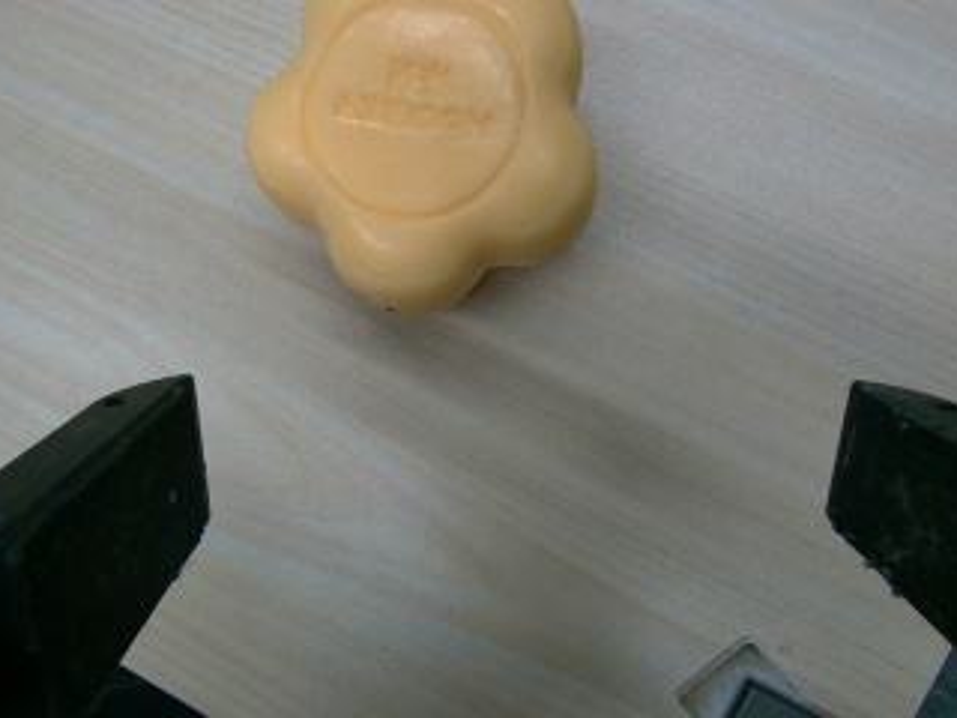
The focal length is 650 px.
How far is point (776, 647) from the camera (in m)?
0.14
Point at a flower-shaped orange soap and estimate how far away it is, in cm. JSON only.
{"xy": [426, 142], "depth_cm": 11.2}
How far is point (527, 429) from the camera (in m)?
0.15
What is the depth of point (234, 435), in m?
0.16
